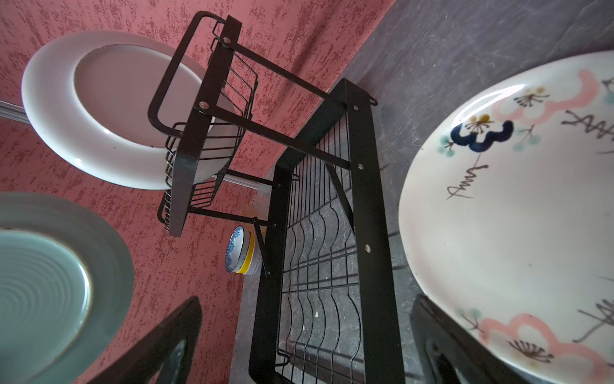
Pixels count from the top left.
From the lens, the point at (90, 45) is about 9.0 in away.
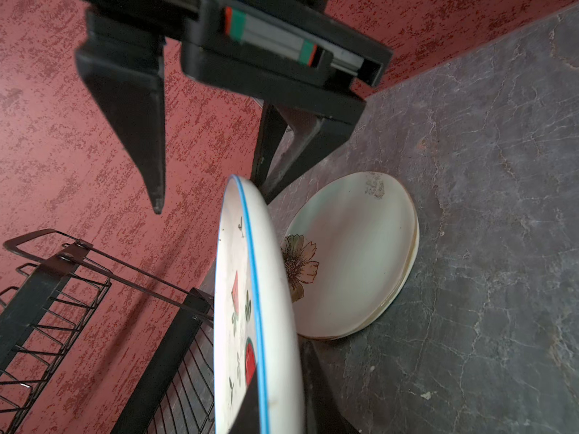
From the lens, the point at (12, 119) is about 16.8 in away.
